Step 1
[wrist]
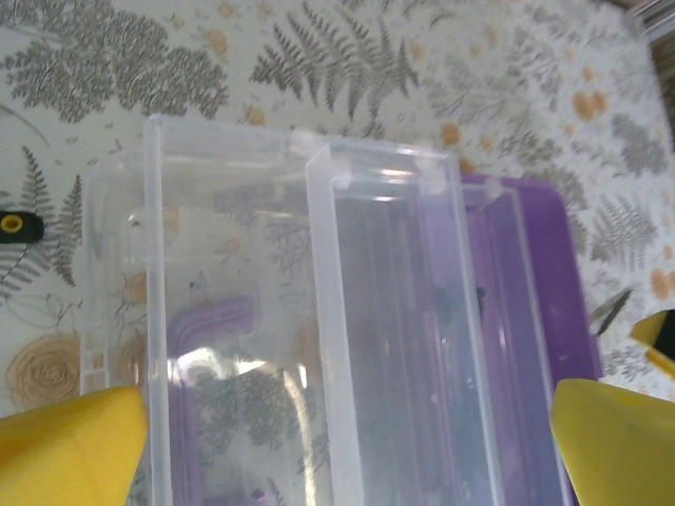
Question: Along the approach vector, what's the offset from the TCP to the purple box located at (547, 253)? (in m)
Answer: 0.225 meters

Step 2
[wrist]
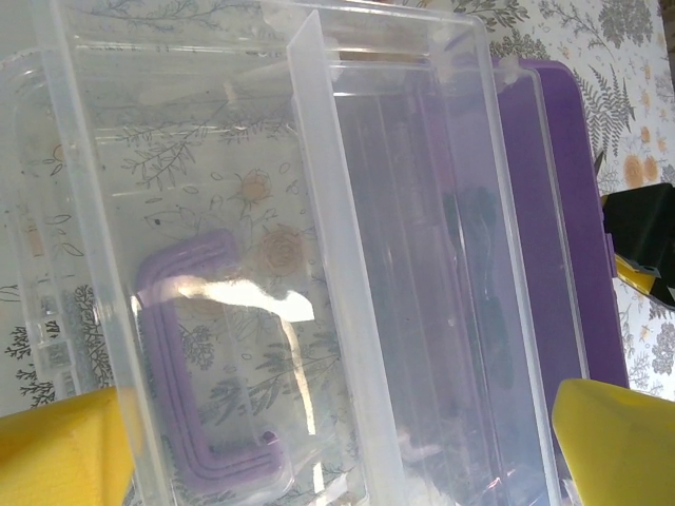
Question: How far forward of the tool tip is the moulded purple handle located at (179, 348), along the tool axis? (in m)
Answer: 0.096 meters

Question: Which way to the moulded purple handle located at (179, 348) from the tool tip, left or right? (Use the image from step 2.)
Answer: left

